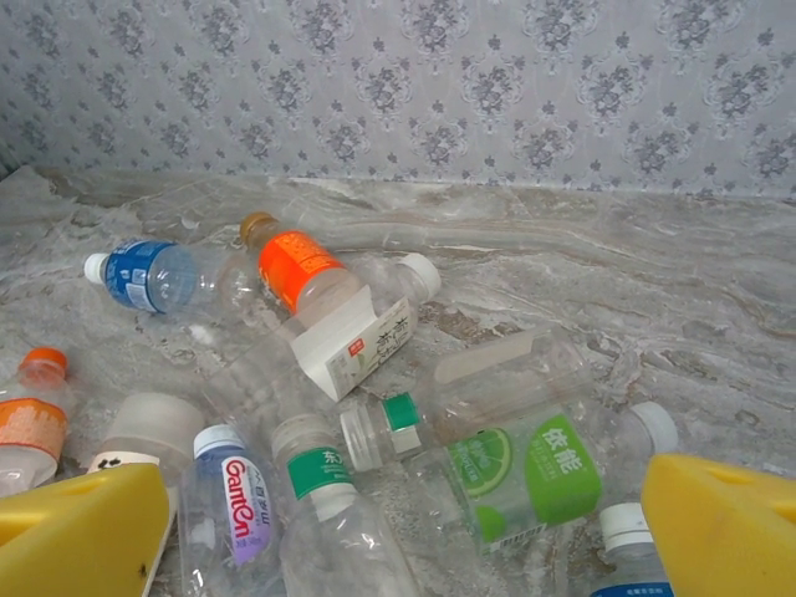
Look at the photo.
Operator: Robot, how far forward along the approach axis is the orange-label bottle at pixel (291, 258) from your fingertips?
[a] 30.9 centimetres [b] 12.0 centimetres [c] 19.3 centimetres
Robot: [a] 30.9 centimetres
Operator: how far sideways is the orange-label bottle at pixel (291, 258) from the tool tip
[a] right by 8.9 centimetres [b] left by 8.9 centimetres
Robot: [b] left by 8.9 centimetres
